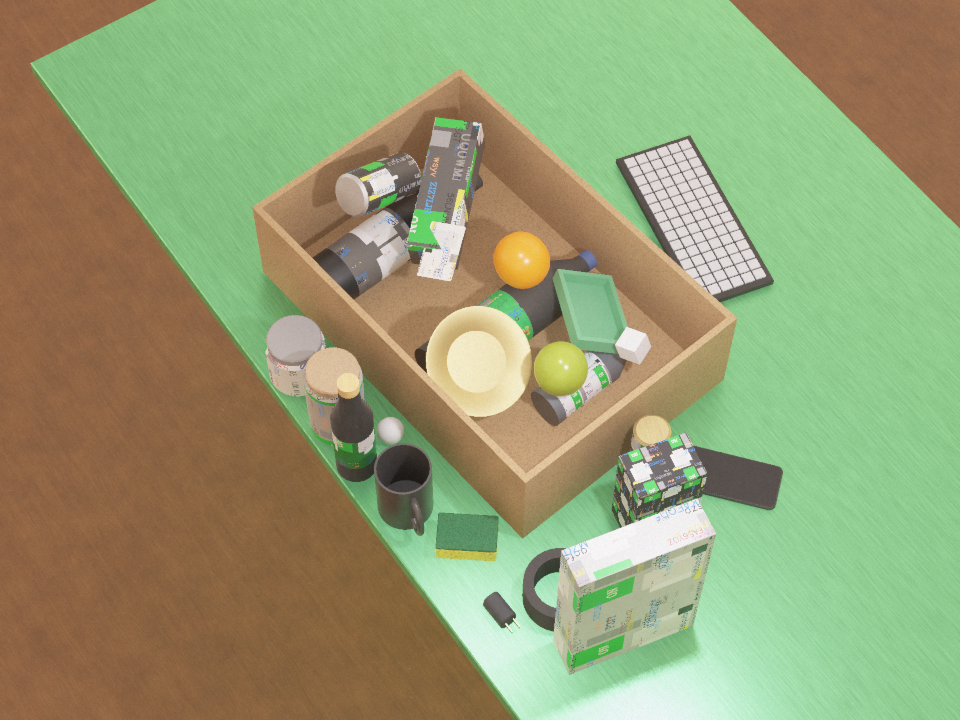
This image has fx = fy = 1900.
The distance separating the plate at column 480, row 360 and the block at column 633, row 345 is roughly 0.7 ft.
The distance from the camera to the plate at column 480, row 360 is 9.0 ft.
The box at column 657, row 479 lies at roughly 8.4 ft from the camera.
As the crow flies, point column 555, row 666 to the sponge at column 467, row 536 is 0.7 ft.
